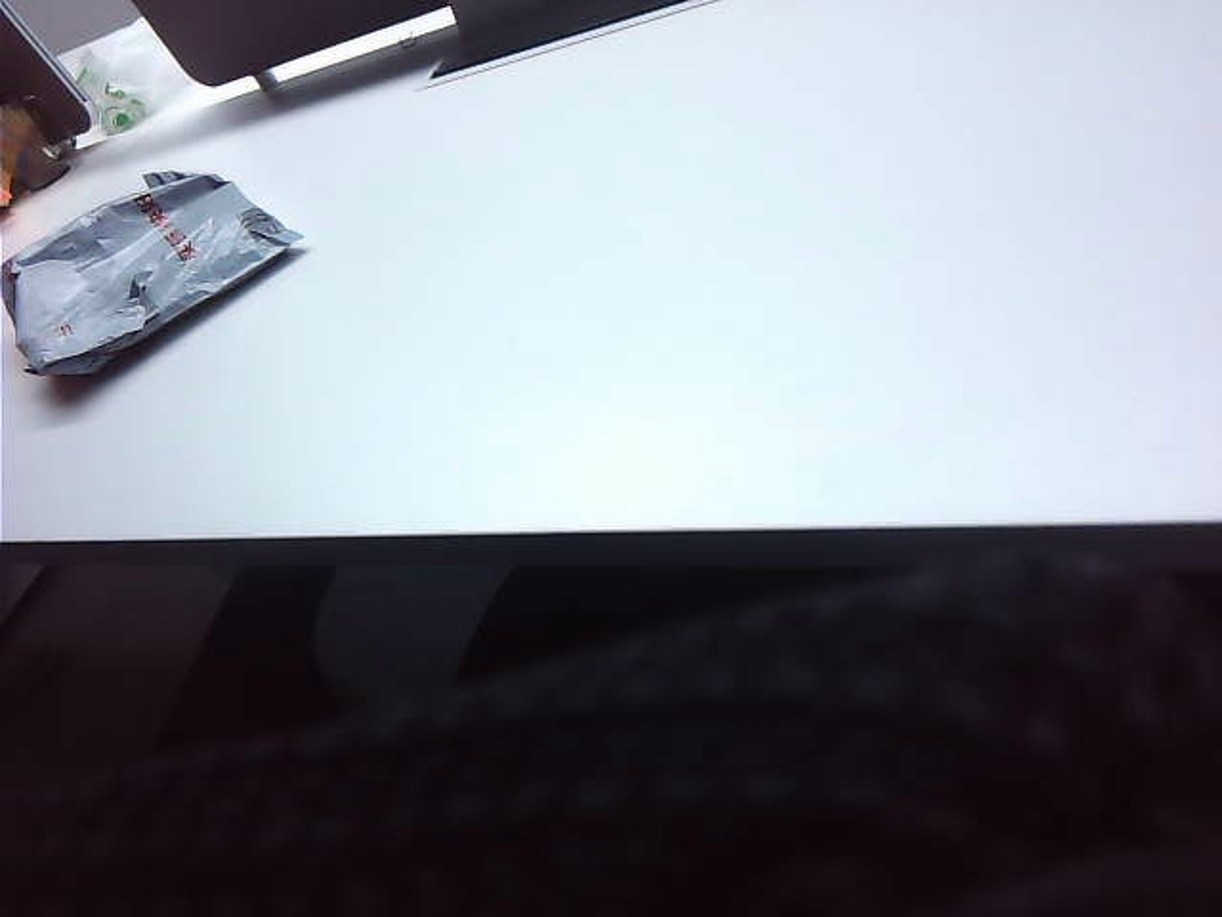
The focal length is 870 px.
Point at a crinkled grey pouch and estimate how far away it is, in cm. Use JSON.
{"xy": [134, 268], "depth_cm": 72.0}
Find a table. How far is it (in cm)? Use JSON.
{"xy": [764, 268], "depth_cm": 46.1}
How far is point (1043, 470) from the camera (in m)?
0.313
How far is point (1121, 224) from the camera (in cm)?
38.6
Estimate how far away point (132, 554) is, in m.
0.511
